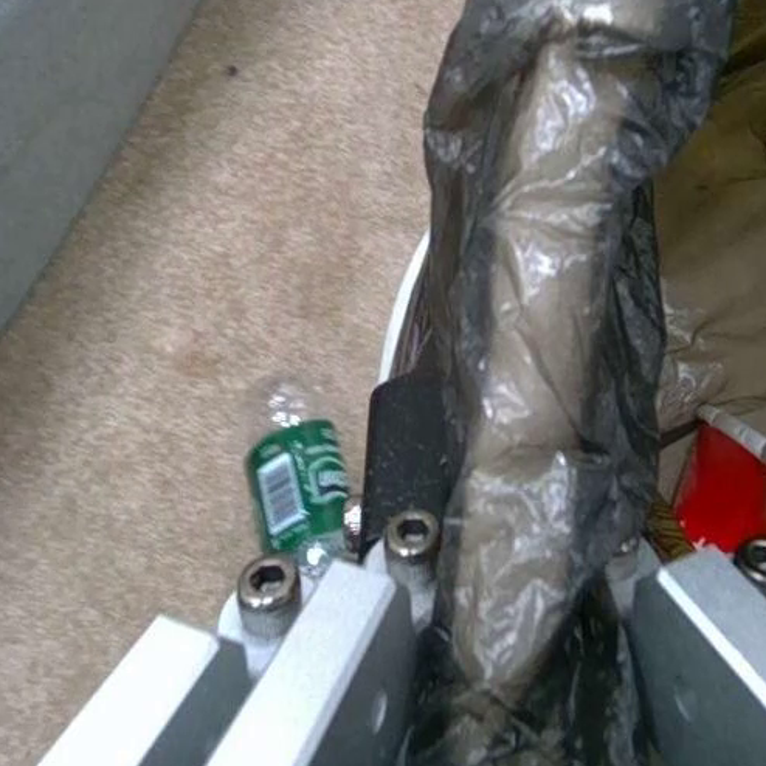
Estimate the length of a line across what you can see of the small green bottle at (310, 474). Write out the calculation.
Physical size ≈ 5.4 cm
Endpoints: (250, 487), (344, 468)
Apparent size = sqrt((344 - 250)^2 + (487 - 468)^2) = 96 px
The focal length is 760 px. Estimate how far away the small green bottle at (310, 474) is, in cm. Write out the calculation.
Distance = focal length * physical size / apparent size = 760 * 5.4 / 96 = 42.8 cm
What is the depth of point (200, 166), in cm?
58.5
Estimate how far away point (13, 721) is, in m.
0.40
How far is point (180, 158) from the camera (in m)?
0.58
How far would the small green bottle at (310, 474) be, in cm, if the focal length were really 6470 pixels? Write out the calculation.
Distance = focal length * physical size / apparent size = 6470 * 5.4 / 96 = 363.9 cm
